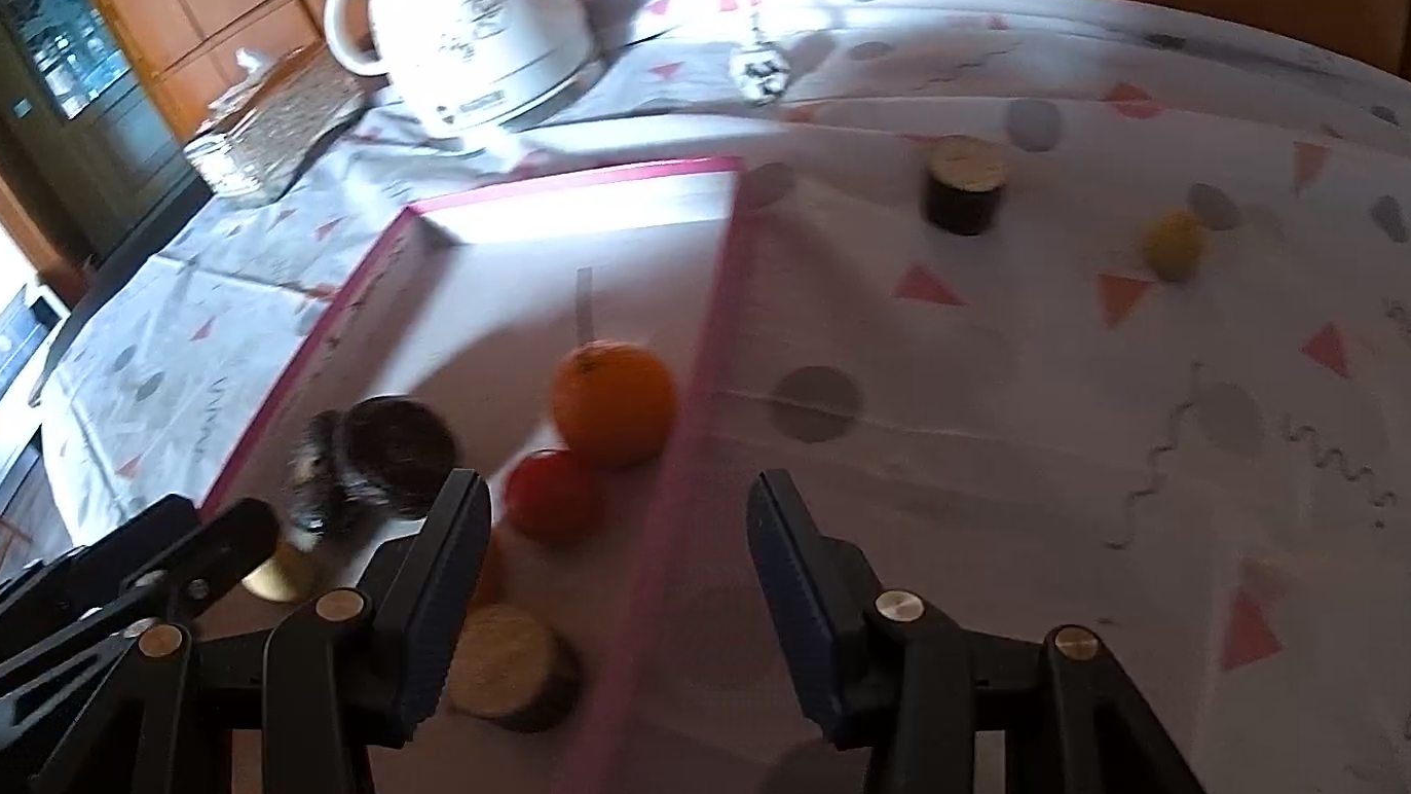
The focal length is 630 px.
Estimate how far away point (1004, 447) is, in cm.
16.3
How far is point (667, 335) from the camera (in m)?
0.236
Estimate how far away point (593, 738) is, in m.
0.121
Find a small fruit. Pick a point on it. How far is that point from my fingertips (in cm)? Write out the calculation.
Where the fingertips would meet: at (622, 488), depth ~ 12.9 cm
Small fruit: at (610, 392), depth ~ 18.4 cm
Forward = object depth - fingertip depth = 18.4 - 12.9 = 5.5 cm
Right of the fingertips ~ -0.3 cm
Down from the fingertips ~ -1.4 cm
Straight-line distance = sqrt(forward**2 + right**2 + down**2) = sqrt(5.5**2 + (-0.3)**2 + (-1.4)**2) = 5.7 cm
